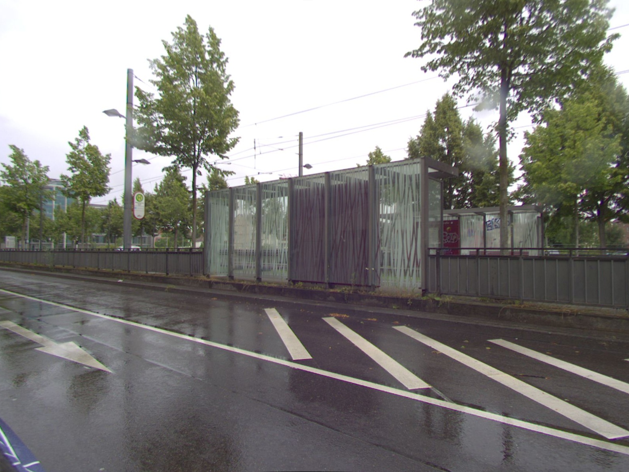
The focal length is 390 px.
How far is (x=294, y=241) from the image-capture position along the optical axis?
9.92 m

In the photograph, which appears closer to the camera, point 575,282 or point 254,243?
point 575,282

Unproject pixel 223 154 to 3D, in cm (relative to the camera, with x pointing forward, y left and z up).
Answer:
(1252, 290, 253)

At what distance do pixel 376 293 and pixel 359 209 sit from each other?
6.00 ft

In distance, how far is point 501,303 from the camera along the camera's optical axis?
6.76 meters

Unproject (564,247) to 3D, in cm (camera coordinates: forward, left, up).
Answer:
(613, -388, -17)

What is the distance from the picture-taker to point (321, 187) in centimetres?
944

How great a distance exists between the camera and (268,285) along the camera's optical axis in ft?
33.7

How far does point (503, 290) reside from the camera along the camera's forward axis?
668cm

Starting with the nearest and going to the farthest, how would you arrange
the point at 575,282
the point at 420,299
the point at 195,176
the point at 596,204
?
the point at 575,282 < the point at 420,299 < the point at 195,176 < the point at 596,204

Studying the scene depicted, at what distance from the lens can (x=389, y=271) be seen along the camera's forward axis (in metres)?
8.17

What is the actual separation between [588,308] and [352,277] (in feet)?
14.2

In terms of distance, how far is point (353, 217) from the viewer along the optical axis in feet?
29.2

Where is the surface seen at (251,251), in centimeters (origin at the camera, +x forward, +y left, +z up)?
(1088, 176, -43)

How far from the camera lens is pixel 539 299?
249 inches

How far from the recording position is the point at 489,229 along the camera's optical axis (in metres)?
18.8

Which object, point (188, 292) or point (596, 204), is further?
point (596, 204)

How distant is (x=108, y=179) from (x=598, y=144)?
21.8 m

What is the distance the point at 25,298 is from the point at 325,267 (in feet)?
29.0

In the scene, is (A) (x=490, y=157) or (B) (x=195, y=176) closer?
(B) (x=195, y=176)

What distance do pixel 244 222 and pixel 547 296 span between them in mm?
7497

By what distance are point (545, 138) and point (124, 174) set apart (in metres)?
17.8

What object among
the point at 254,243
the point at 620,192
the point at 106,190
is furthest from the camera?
the point at 620,192
